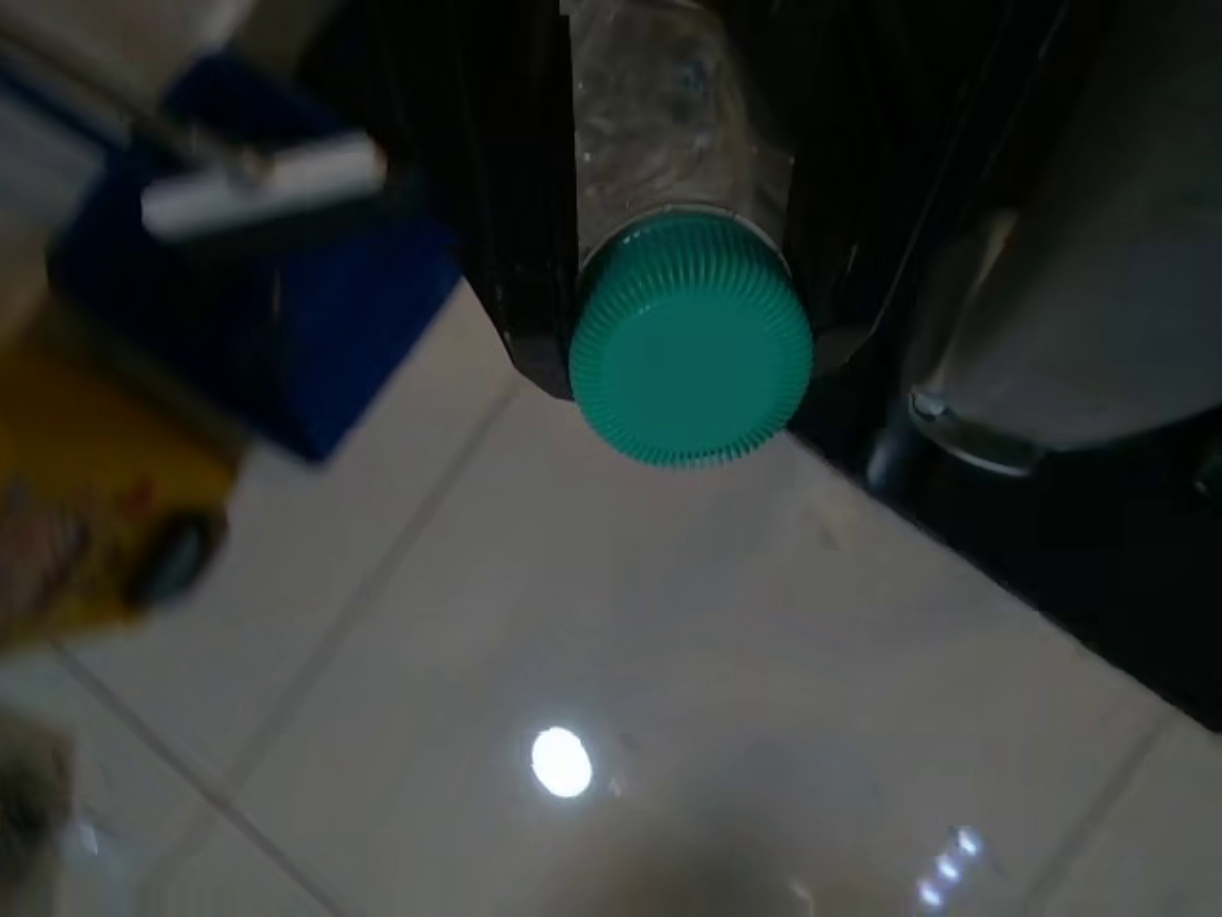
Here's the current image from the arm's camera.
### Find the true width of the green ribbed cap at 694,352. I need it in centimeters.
About 2.5 cm.

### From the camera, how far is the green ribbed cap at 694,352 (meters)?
About 0.082 m.

